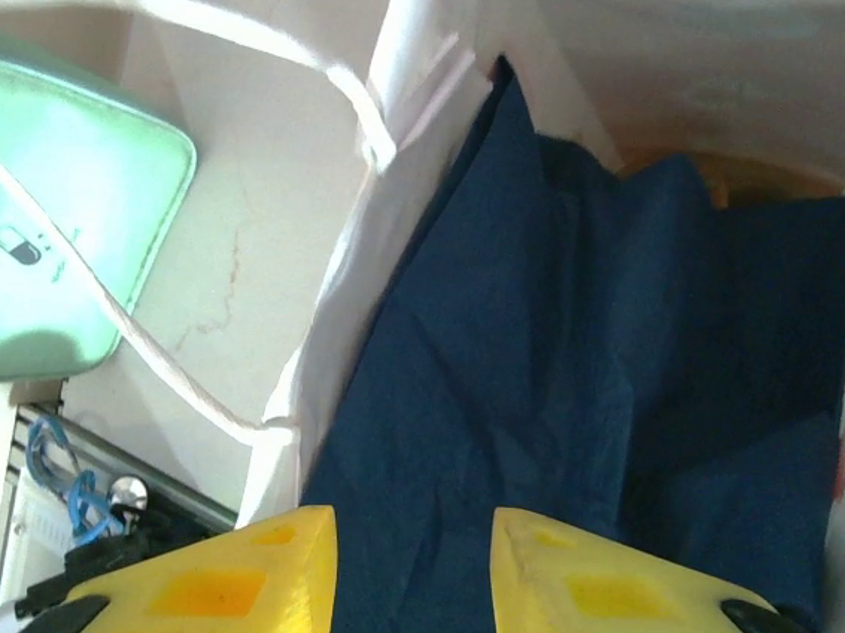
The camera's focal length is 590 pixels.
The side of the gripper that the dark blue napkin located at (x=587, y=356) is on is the right.
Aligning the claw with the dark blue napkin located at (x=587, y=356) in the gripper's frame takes 6.4 cm right and 3.3 cm down.
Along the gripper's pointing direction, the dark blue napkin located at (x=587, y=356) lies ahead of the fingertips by 11.6 cm.
